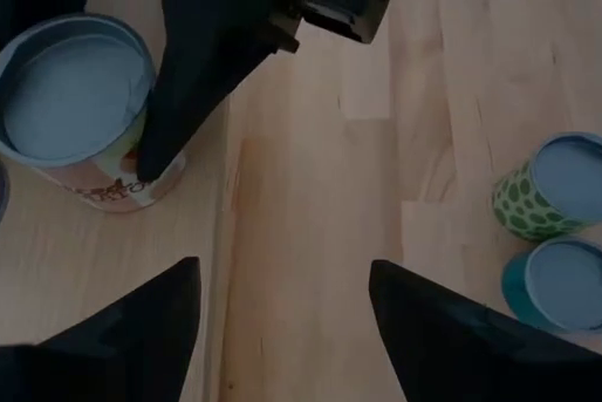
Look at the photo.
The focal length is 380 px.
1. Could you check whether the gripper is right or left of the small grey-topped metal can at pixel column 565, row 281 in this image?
left
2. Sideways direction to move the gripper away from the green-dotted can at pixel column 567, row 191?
left
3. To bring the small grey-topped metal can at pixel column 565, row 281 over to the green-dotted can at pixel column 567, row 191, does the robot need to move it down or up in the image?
up
